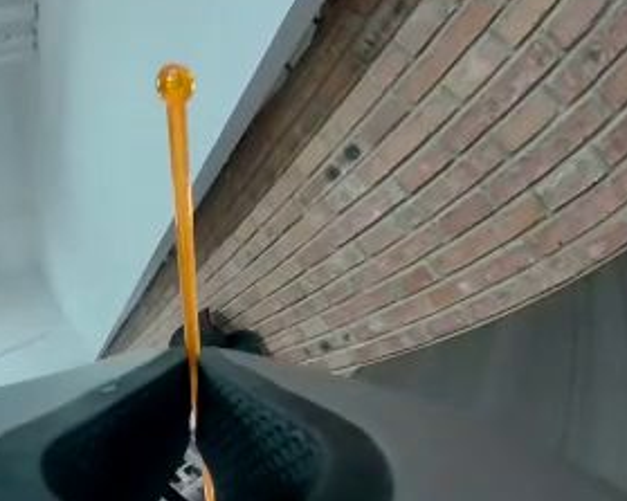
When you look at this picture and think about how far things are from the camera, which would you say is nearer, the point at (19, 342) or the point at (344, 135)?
It's the point at (344, 135).
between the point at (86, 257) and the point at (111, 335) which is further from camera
The point at (111, 335) lies farther out.
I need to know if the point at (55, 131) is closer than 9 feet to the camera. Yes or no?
yes
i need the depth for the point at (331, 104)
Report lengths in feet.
2.3 feet or so.
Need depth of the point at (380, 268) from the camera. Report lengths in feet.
2.7 feet.
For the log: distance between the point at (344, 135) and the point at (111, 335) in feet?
Somewhere around 8.2 feet.
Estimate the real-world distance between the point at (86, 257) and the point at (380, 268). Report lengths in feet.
Just about 6.1 feet.
